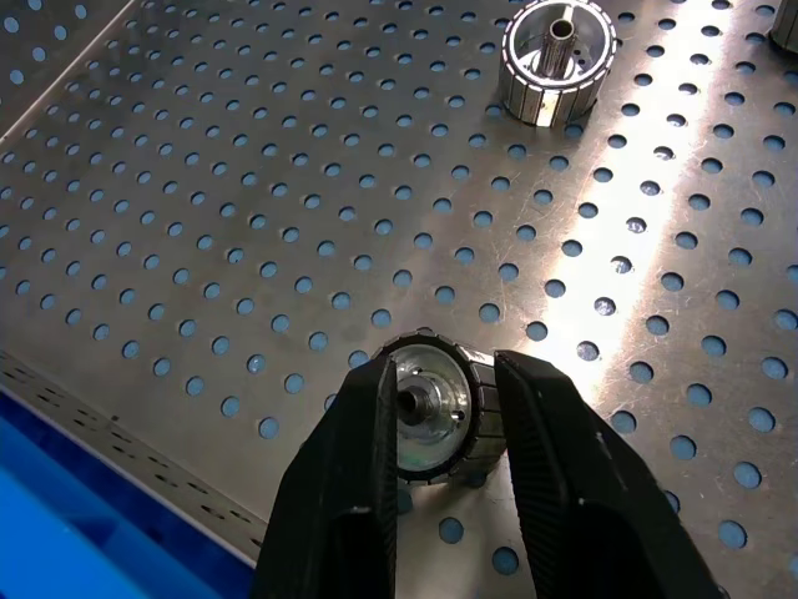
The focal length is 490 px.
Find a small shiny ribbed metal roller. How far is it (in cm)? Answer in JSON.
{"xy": [557, 43], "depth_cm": 16.5}
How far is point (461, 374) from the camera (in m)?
0.111
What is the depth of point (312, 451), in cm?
7.3
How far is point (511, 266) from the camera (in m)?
0.164
